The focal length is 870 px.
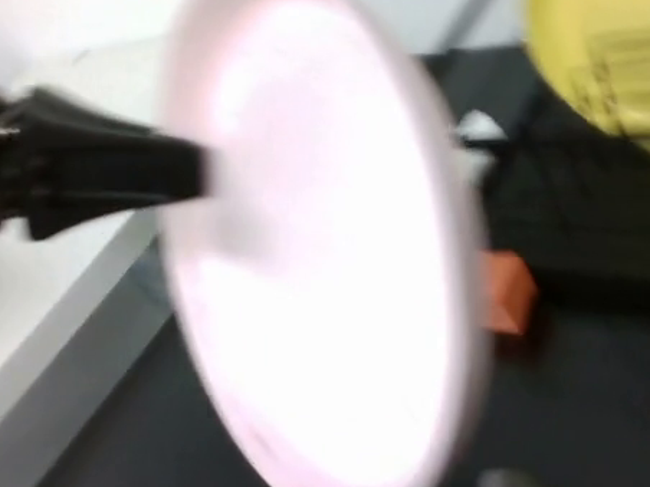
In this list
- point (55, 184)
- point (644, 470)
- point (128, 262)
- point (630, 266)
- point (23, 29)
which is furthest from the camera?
point (23, 29)

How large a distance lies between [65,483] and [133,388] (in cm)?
8.8

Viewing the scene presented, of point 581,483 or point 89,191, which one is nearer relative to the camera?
point 89,191

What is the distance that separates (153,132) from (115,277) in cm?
53.5

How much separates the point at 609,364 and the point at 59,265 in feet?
1.848

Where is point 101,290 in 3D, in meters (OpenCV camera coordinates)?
(-0.216, 0.046, 0.845)

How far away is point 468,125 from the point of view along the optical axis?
708 millimetres

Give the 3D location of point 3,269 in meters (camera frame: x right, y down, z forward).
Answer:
(-0.335, 0.028, 0.917)

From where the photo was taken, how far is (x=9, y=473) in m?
0.779

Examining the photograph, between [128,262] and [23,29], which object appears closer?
[128,262]

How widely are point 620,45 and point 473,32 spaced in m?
0.266

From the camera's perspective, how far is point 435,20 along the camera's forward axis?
33.83 inches

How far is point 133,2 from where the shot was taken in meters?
1.146

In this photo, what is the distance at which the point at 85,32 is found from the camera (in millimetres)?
1257

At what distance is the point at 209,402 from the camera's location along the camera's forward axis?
2.093 feet

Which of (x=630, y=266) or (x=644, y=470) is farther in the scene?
(x=630, y=266)

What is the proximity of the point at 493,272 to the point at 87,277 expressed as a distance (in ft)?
1.427

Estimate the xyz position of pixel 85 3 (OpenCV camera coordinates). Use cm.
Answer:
(-32.1, -32.1, 120.6)

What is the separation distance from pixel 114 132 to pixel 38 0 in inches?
40.60

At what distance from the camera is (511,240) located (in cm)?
59.0

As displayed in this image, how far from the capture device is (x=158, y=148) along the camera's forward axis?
0.342 m

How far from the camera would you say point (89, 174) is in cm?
33.3

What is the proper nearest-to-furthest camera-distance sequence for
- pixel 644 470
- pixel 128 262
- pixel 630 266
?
pixel 644 470 < pixel 630 266 < pixel 128 262
